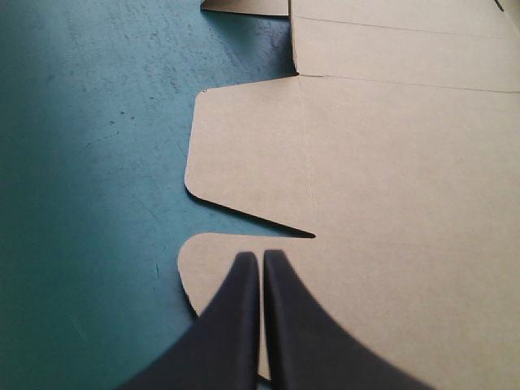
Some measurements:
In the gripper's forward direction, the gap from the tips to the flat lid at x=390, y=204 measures 0.19 m.
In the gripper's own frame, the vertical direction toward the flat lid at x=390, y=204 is down.
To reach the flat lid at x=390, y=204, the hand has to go right.
